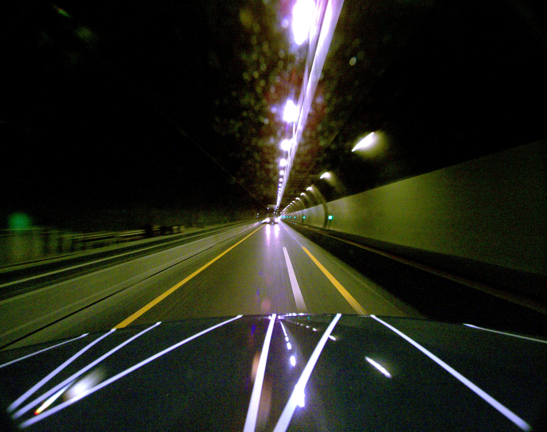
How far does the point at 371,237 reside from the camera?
11885 millimetres

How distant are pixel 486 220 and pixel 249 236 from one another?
13.2 meters

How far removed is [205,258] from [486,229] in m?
9.38

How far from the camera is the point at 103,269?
6587 millimetres

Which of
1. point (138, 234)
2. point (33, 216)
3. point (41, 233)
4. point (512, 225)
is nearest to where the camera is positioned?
point (512, 225)

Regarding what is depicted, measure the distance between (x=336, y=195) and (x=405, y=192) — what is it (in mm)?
9203

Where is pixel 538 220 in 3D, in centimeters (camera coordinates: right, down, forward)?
(604, 5, 440)

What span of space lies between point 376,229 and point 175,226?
1735cm

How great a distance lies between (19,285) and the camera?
5214mm

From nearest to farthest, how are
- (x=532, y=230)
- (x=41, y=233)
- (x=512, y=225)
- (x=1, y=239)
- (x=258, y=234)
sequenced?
(x=532, y=230)
(x=512, y=225)
(x=1, y=239)
(x=41, y=233)
(x=258, y=234)

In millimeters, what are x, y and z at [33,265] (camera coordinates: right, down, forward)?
(-9083, 1781, 7224)

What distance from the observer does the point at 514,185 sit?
15.7ft

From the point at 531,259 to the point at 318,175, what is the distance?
1476 centimetres

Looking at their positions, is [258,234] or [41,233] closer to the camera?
[41,233]

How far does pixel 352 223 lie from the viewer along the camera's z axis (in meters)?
15.3

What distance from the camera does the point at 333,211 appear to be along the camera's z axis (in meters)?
20.1

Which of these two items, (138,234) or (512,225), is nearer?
(512,225)

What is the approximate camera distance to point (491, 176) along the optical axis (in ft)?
17.1

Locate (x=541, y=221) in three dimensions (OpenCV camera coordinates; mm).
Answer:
(6025, 67, 4336)

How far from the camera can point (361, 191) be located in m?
12.8

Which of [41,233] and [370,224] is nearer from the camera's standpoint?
[41,233]

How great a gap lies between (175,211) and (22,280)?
1555 cm

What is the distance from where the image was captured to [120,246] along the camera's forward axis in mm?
11314
